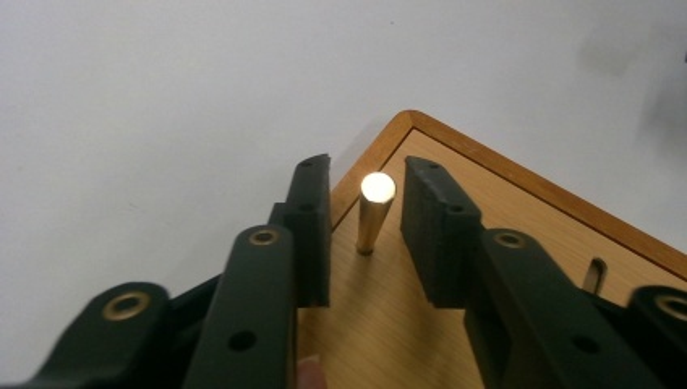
What is the distance between the camera and point (435, 234)?
A: 7.9 centimeters
B: 14.7 centimeters
-> A: 7.9 centimeters
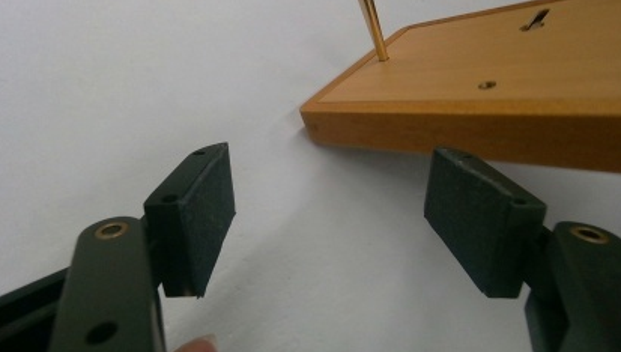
What is the distance between the camera and point (570, 251)?
A: 6.4 centimeters
B: 3.1 centimeters
C: 13.3 centimeters
D: 1.5 centimeters
-> A: 6.4 centimeters
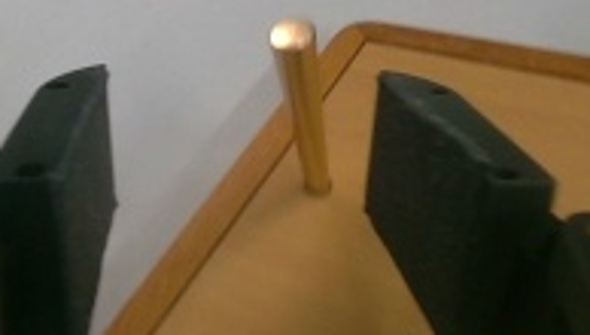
What is the distance between the camera and point (545, 117)?
A: 18.4 centimeters
B: 48.2 centimeters
C: 29.8 centimeters
D: 78.0 centimeters
-> A: 18.4 centimeters
